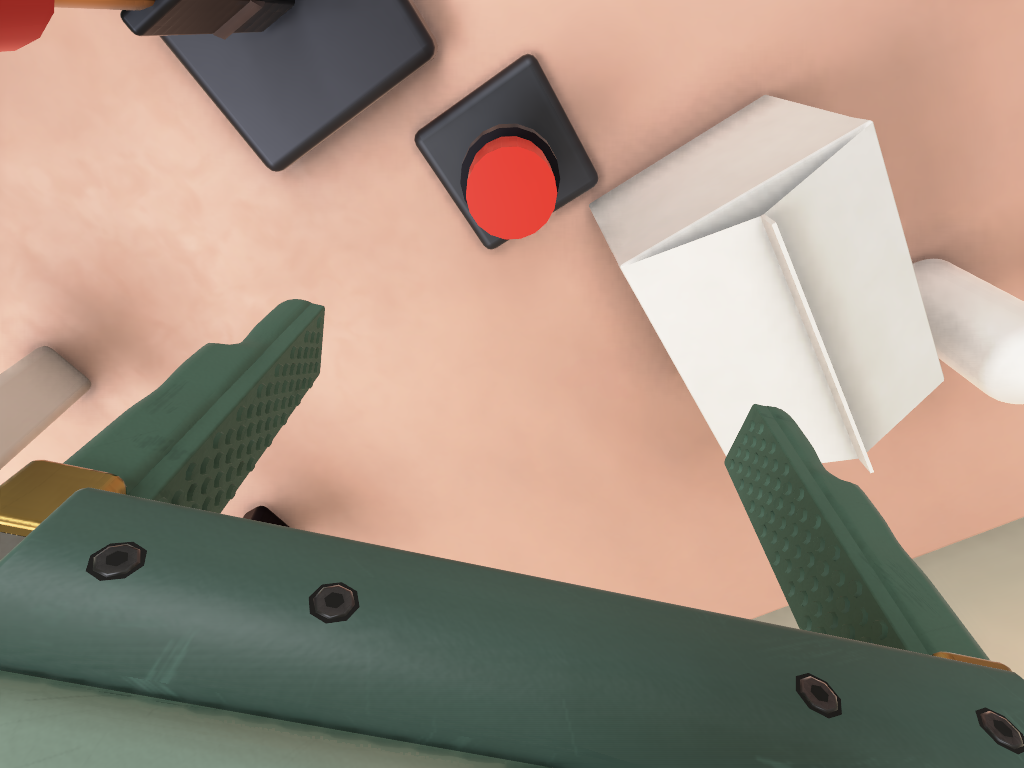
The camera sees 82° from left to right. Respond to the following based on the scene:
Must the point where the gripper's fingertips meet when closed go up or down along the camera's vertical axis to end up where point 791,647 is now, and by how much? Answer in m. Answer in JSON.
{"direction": "down", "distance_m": 0.028}

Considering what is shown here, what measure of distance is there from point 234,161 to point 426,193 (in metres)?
0.14

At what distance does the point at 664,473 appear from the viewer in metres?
0.58

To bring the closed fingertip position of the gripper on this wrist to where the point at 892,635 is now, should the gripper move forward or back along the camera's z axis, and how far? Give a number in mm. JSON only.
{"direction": "back", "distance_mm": 62}

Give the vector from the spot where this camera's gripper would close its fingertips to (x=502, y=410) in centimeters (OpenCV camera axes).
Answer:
(-1.5, 2.3, 38.4)

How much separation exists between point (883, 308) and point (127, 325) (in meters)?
0.55

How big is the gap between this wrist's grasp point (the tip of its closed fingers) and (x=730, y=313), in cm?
20.7

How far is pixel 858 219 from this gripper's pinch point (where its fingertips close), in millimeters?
245

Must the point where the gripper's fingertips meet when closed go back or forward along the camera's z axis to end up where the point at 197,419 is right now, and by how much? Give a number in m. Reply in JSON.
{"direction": "back", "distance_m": 0.057}

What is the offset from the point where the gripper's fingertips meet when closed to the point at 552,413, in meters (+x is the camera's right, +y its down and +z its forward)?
(0.031, 0.026, 0.387)

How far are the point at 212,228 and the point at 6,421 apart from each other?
0.21 metres

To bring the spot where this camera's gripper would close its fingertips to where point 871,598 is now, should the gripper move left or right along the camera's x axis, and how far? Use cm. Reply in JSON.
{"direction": "right", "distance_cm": 5.4}

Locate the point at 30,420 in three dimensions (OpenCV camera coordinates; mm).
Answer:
(-369, 28, 447)

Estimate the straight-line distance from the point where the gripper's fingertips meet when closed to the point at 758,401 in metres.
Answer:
0.25

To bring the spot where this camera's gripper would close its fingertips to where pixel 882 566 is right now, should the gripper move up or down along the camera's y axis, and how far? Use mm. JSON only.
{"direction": "down", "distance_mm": 31}

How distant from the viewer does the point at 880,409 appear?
1.160ft

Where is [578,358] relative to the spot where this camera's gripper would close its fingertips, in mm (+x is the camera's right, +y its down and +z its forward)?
(52, -23, 357)

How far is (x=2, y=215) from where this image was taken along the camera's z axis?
0.43 meters

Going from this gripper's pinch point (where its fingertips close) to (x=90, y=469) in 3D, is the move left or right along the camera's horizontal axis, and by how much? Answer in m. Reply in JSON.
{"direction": "left", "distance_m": 0.062}

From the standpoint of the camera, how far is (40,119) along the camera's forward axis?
0.40 m
